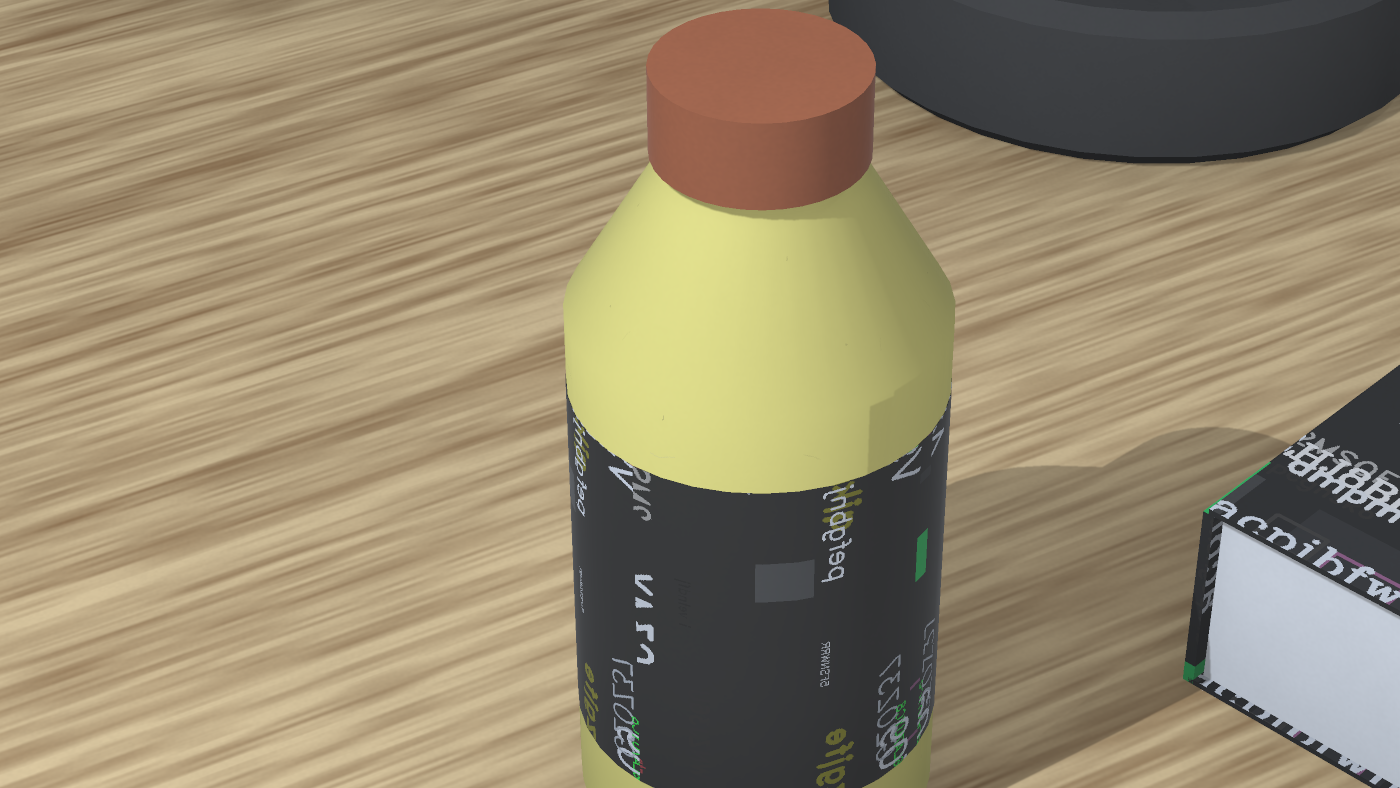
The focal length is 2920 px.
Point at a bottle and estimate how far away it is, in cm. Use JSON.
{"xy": [758, 431], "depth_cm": 38.3}
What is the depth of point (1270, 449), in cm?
51.7
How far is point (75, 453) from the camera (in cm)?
51.8
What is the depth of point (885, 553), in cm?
40.3
